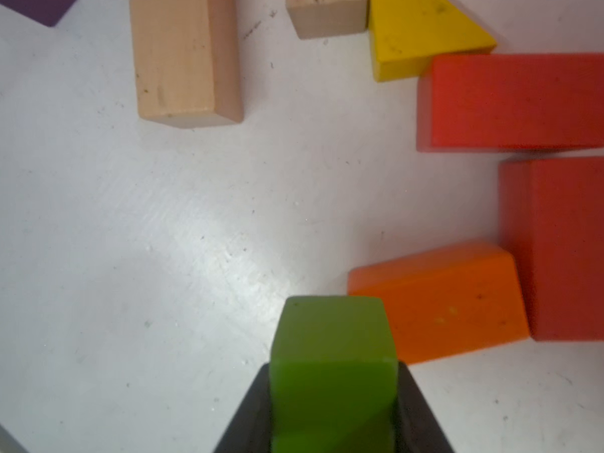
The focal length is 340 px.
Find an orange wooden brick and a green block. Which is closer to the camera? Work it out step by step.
Orange wooden brick: pixel (448, 291), depth: about 11.9 cm
Green block: pixel (334, 351), depth: about 7.5 cm
Compare the depths: 7.5 < 11.9
Closer to the camera: green block
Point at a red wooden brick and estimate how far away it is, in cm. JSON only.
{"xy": [498, 103], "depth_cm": 11.3}
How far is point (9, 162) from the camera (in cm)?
15.4
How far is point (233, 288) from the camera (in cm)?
15.1
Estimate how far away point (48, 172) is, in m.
0.154
